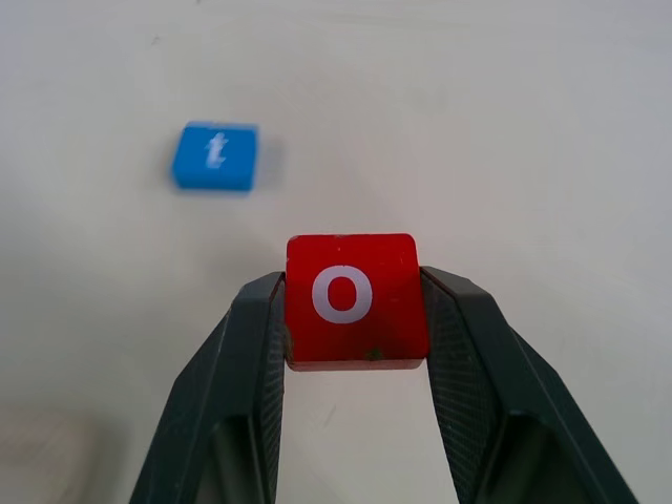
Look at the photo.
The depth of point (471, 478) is 2.6 inches.
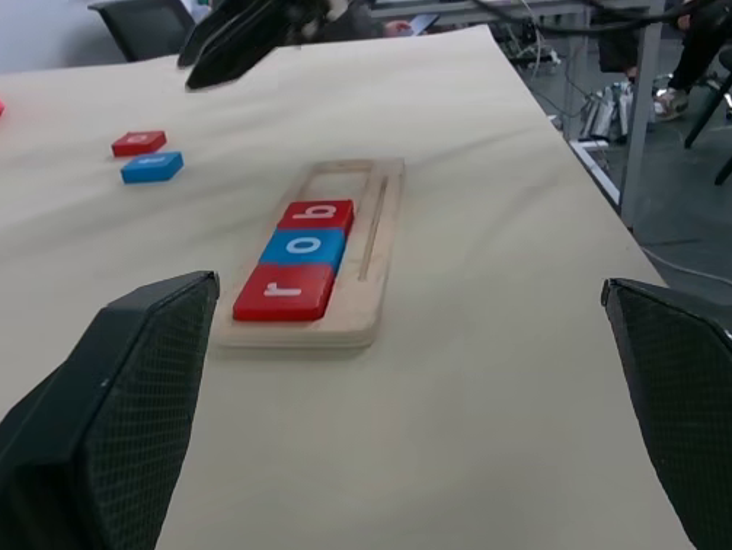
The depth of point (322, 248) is 8.9 inches.
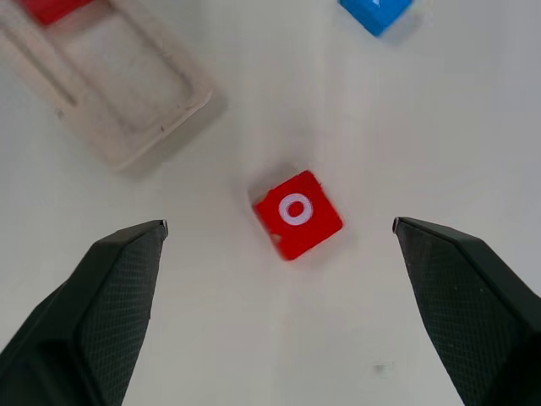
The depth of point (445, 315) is 3.0 inches.
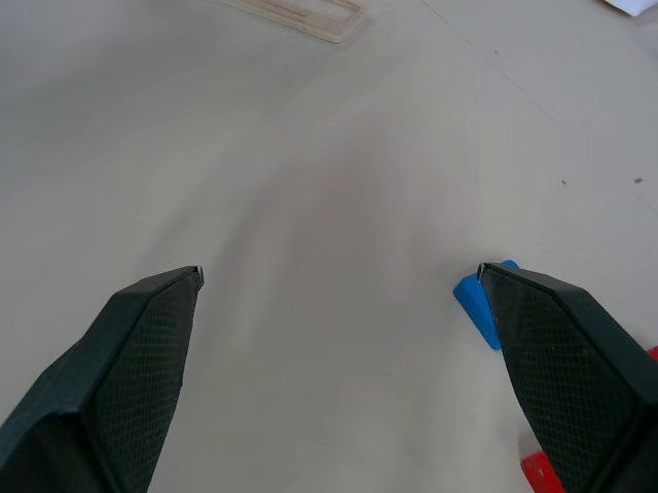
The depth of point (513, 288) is 3.4 inches.
